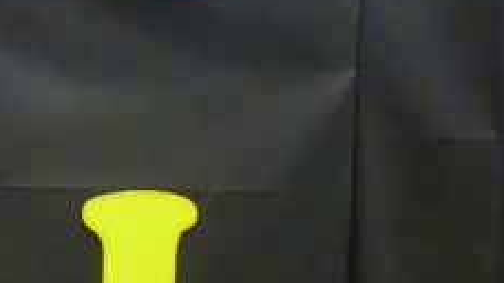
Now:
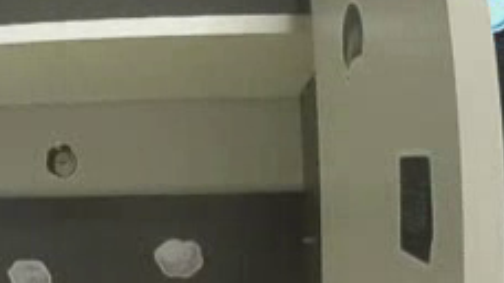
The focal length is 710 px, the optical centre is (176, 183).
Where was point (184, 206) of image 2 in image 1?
out of view
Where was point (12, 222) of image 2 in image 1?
out of view
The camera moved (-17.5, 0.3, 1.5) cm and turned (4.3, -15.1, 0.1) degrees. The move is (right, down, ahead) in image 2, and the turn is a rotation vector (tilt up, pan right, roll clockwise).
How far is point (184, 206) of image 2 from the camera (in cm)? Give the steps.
Same point in image 1: out of view, so can't triangulate
Estimated depth ≈ 81.2 cm
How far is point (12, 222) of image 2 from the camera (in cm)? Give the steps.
Same point in image 1: out of view, so can't triangulate
Estimated depth ≈ 81.2 cm
